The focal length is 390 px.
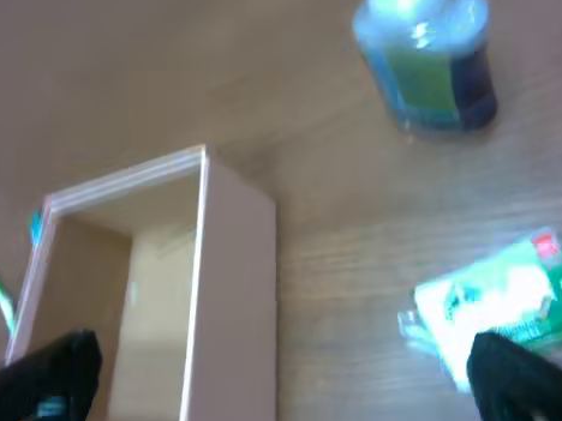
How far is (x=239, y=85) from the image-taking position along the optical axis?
442mm

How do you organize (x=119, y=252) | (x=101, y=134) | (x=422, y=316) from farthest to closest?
(x=101, y=134) > (x=119, y=252) > (x=422, y=316)

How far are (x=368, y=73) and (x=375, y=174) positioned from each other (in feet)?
0.342

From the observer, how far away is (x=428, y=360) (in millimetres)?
254

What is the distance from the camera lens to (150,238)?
419 millimetres

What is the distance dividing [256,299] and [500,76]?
253mm

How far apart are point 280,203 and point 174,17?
0.382 meters

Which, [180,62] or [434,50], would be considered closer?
[434,50]

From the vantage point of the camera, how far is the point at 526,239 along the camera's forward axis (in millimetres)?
250

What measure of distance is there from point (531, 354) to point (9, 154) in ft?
2.698

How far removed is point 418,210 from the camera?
291 millimetres

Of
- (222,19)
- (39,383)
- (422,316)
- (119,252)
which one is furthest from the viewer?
(222,19)

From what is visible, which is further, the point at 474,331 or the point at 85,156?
the point at 85,156

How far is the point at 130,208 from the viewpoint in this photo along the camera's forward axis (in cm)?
34.8

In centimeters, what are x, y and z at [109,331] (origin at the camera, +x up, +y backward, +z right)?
(-12.2, -39.0, -17.2)

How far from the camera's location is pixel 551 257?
22.0 centimetres

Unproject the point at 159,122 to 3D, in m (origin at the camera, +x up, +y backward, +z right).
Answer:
(0.111, -0.492, -0.155)

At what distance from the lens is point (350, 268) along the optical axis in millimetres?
302

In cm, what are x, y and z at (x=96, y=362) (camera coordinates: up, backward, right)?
(-3.8, -9.7, -4.6)

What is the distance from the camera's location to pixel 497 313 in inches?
8.78

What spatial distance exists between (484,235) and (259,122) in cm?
23.9

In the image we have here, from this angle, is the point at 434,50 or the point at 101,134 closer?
the point at 434,50

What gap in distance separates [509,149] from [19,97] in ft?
2.639
